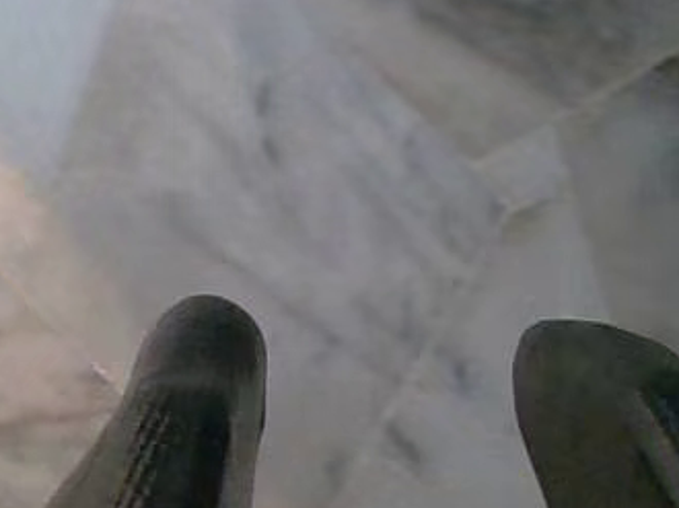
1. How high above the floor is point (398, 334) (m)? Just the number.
0.000
